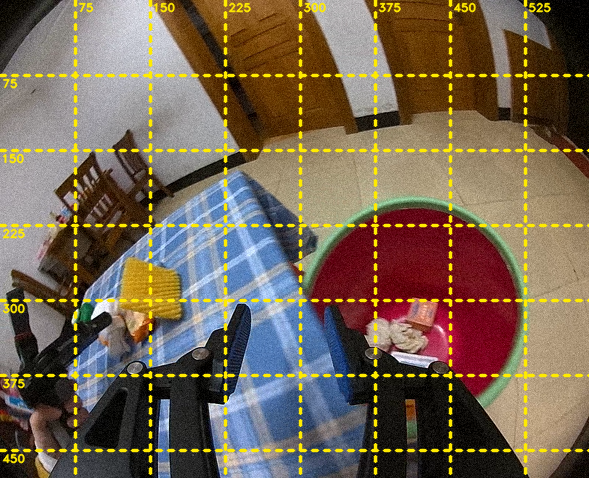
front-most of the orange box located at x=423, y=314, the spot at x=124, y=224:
The orange box located at x=423, y=314.
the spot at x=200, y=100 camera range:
1.45 metres.
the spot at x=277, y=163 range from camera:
1.66 metres.
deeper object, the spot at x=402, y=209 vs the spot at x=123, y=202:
The spot at x=123, y=202.
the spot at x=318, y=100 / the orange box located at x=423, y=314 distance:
1.86 metres.
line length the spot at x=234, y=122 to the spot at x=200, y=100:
0.36 metres.
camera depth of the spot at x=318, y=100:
1.59 metres.
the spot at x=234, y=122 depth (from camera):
1.62 metres.
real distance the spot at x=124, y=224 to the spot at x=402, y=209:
1.70 metres.
